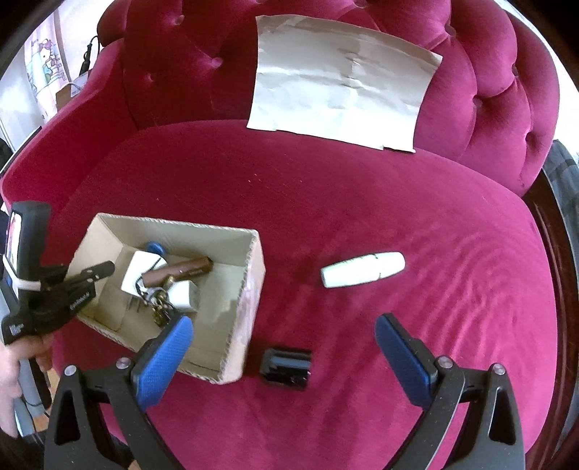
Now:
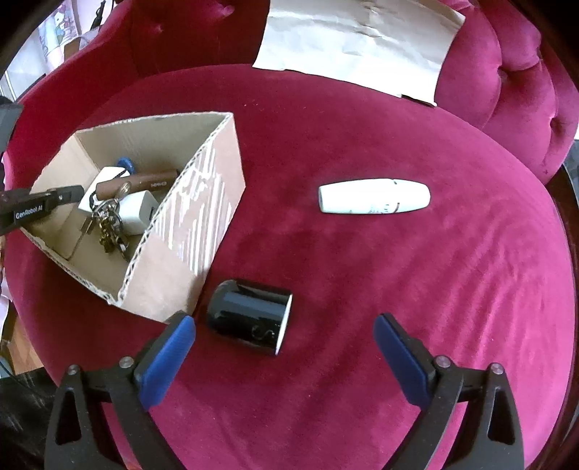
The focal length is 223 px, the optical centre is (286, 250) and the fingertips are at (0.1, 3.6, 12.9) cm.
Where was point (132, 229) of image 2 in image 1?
[183, 311]
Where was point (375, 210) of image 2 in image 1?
[363, 281]
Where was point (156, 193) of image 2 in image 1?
[195, 280]
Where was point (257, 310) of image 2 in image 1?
[294, 365]
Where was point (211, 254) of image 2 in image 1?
[251, 329]
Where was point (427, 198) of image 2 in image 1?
[403, 264]
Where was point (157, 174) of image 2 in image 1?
[193, 263]
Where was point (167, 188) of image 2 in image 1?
[202, 274]
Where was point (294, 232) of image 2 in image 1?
[306, 305]
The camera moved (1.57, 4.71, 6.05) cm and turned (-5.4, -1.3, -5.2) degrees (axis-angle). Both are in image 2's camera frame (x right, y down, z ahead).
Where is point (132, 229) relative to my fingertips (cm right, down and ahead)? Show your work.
In image 1: (183, 311)
Lens distortion: too large to triangulate
Depth ≈ 13.8 cm
Right of the camera ≈ -11.5 cm
Down from the camera ≈ -1.6 cm
From the fingertips = (right, down, depth) - fingertips = (-11.5, -1.6, 13.8) - (0.1, 3.6, 12.9) = (-11.6, -5.2, 0.9) cm
Between the fingers? no
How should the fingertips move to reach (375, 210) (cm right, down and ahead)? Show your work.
In image 1: (363, 281)
Lens distortion: too large to triangulate
Depth ≈ 14.8 cm
Right of the camera ≈ 6.4 cm
Down from the camera ≈ -2.8 cm
From the fingertips = (right, down, depth) - fingertips = (6.4, -2.8, 14.8) - (0.1, 3.6, 12.9) = (6.3, -6.4, 1.9) cm
Between the fingers? no
